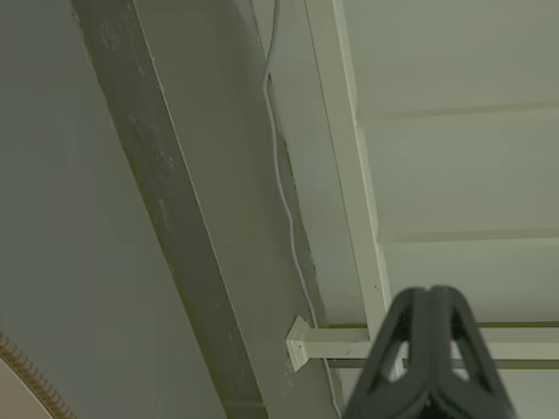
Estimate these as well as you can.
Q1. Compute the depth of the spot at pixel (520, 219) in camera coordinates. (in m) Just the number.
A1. 0.976

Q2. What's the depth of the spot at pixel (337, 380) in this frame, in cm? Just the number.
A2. 124.2

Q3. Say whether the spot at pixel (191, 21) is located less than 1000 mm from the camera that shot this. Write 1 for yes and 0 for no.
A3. 1

